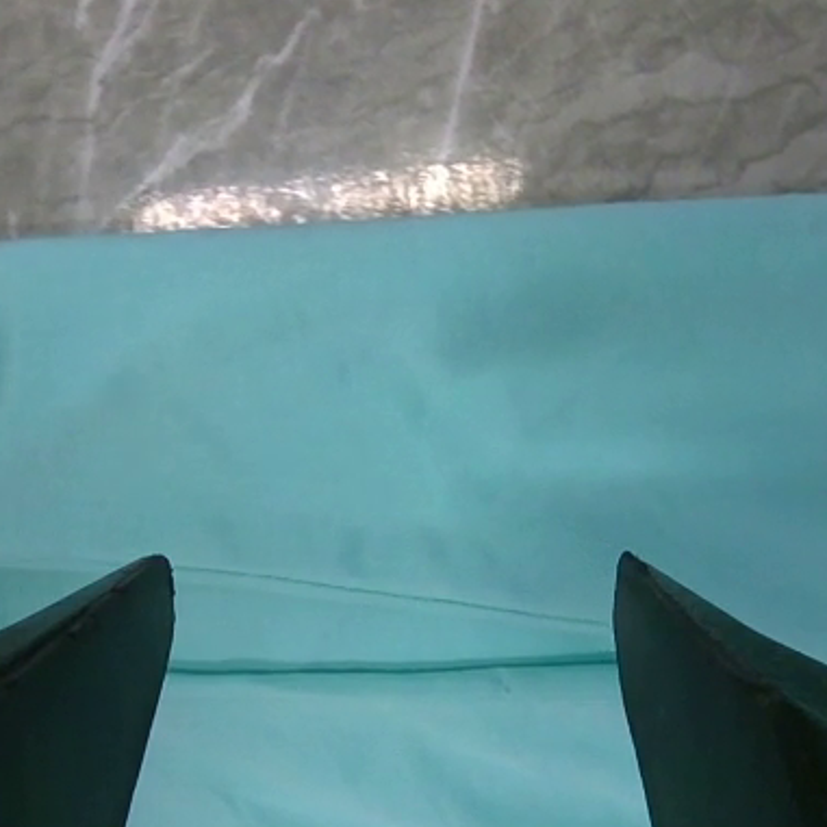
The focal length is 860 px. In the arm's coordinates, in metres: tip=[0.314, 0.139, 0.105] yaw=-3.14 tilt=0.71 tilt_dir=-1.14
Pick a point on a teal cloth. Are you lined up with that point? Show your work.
Teal cloth: at (393, 439)
Going straight down, the gripper lands at: (516, 466)
Error right in the image: about -0.035 m
Error up in the image: about 0.005 m
Image right, in the arm's axes = (cos(yaw), sin(yaw)) = (cos(-3.14), sin(-3.14)) = (-1.000, -0.002)
Image up, in the arm's axes = (-sin(yaw), cos(yaw)) = (0.002, -1.000)
Move = error right * image right + error up * image up = -0.035 * (-1.000, -0.002) + 0.005 * (0.002, -1.000) = (0.035, -0.005) m
New position = tip + move = (0.314, 0.139) + (0.035, -0.005) = (0.349, 0.134) m
Distance to move = sqrt(0.035^2 + (-0.005)^2) = 0.035 m
Lined up (within 0.02 m)? 0.035 >= 0.02, so no
